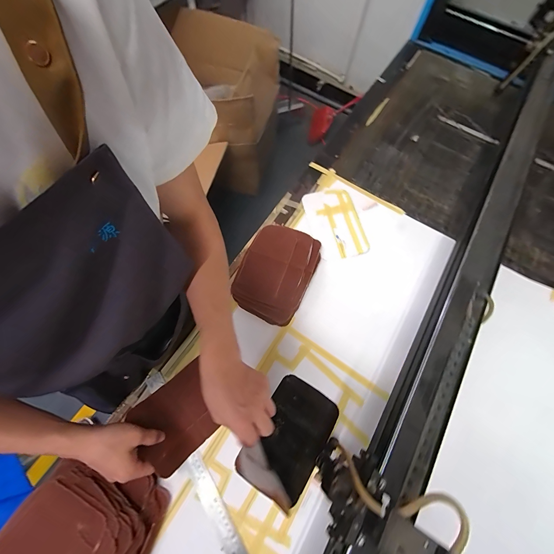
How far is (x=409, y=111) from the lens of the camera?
2.801 feet

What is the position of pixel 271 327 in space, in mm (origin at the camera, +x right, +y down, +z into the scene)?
(-11, 109, 585)

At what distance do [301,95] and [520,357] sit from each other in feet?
6.140

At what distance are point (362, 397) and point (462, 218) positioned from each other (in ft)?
1.724

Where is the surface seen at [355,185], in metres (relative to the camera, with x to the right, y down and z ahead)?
(0.216, -0.251, 0.735)

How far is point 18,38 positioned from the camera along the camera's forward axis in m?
0.158

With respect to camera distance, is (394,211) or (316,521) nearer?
(316,521)

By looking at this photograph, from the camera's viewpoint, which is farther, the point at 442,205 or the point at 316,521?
the point at 442,205

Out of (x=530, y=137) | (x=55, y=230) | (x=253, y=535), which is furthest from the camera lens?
(x=530, y=137)

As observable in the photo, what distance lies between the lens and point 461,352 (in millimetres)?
473

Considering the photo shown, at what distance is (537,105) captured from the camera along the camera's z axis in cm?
59.7

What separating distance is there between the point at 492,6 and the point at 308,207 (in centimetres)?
101.8

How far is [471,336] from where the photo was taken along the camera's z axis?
487 mm

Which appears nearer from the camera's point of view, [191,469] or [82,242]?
[82,242]

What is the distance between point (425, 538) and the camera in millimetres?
291

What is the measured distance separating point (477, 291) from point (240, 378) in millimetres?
472

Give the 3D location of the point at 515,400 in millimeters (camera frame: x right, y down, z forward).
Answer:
(543, 280, 611)

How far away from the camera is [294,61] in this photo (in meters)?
1.679

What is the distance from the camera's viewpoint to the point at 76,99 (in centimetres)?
17.8

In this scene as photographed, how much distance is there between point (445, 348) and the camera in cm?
43.0

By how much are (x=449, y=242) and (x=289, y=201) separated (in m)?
0.420

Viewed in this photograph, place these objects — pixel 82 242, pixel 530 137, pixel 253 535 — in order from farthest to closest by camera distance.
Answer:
pixel 530 137 → pixel 253 535 → pixel 82 242

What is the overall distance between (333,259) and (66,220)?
539 mm
